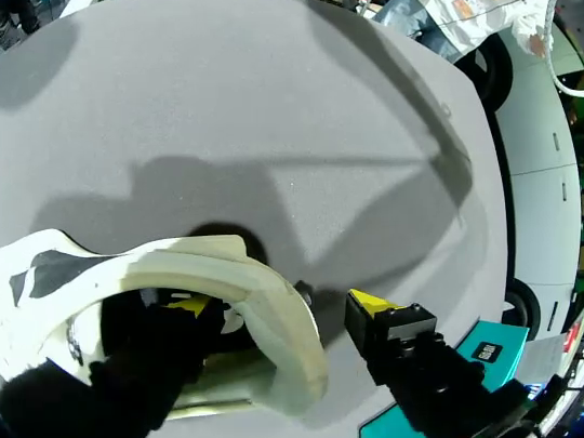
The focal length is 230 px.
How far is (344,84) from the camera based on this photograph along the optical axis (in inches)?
8.63

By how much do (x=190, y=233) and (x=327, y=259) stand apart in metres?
0.116

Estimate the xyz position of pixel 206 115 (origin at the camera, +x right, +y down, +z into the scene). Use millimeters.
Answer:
(-70, -83, 162)

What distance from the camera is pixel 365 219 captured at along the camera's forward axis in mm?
218

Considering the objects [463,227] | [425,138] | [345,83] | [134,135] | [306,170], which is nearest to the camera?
[134,135]

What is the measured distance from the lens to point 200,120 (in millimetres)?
161

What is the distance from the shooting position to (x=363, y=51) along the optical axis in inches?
9.42

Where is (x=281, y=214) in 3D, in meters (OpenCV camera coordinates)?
(-0.008, -0.003, 0.184)

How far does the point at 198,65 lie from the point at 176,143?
7.9 centimetres

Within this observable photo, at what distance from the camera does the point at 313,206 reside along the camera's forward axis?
0.196m

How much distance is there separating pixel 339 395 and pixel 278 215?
0.212m

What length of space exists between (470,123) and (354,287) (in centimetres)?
47.5

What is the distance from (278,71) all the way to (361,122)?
0.103 meters

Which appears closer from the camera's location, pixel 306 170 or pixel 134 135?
pixel 134 135

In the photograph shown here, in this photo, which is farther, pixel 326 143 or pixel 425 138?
pixel 425 138

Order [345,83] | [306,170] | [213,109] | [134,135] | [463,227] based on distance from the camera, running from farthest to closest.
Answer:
[463,227]
[345,83]
[306,170]
[213,109]
[134,135]

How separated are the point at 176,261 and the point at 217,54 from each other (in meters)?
0.192

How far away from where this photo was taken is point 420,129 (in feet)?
0.885

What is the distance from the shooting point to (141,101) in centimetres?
14.0

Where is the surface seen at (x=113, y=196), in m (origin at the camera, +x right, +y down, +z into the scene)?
(-0.134, -0.015, 0.133)

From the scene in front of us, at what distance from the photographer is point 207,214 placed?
6.37 inches

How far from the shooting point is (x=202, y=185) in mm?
161

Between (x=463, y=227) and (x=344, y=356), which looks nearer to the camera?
(x=344, y=356)
